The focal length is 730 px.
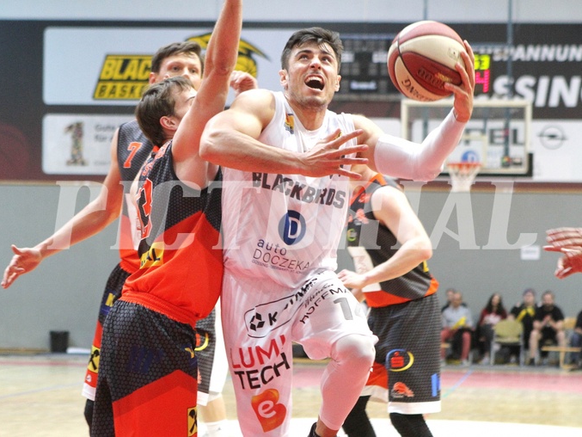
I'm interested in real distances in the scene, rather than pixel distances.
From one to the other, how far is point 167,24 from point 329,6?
149 inches

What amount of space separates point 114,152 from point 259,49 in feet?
41.3

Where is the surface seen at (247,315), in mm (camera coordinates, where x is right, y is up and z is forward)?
(-210, -463, 3493)

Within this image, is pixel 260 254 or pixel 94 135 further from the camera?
pixel 94 135

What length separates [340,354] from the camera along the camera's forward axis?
3.31 m

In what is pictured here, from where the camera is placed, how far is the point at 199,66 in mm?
4831

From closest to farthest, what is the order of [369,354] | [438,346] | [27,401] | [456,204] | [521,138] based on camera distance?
[369,354], [438,346], [27,401], [521,138], [456,204]

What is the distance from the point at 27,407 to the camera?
338 inches

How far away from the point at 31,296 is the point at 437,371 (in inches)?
558

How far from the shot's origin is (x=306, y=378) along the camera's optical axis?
11.8 meters

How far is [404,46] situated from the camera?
12.4 ft

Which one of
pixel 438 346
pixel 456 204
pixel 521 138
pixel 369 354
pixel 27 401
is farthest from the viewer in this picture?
pixel 456 204

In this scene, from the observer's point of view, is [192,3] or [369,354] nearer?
[369,354]

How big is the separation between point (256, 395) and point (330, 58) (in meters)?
1.71

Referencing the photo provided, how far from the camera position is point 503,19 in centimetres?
1624

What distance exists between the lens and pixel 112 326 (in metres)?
3.19

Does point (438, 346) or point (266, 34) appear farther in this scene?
point (266, 34)

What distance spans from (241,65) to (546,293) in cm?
821

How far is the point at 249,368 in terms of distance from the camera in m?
3.48

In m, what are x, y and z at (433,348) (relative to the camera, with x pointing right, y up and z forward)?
(0.88, -0.80, 4.49)

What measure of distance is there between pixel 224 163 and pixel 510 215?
14.4 m

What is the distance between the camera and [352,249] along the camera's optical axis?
5025mm

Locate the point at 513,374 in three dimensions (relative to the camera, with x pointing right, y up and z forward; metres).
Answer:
(4.09, -2.86, 13.36)
